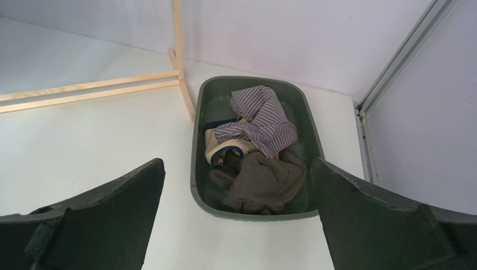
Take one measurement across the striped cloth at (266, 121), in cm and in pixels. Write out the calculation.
Physical size ≈ 14.2 cm
Edge pixels: (235, 111), (296, 131)
Size in pixels = √((296 - 235)² + (131 - 111)²) = 64 px
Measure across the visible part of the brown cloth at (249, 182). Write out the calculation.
Physical size ≈ 15.9 cm
Edge pixels: (216, 183), (302, 182)
Size in pixels = √((302 - 216)² + (183 - 182)²) = 86 px
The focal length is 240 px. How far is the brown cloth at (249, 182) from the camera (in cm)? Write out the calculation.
Depth = focal length × physical size / size in pixels = 240 × 15.9 / 86 = 44.4 cm
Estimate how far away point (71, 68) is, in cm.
62.6
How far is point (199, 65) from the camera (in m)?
0.696
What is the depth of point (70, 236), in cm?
6.6
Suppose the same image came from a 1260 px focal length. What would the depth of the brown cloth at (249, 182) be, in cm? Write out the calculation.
Depth = focal length × physical size / size in pixels = 1260 × 15.9 / 86 = 233.0 cm
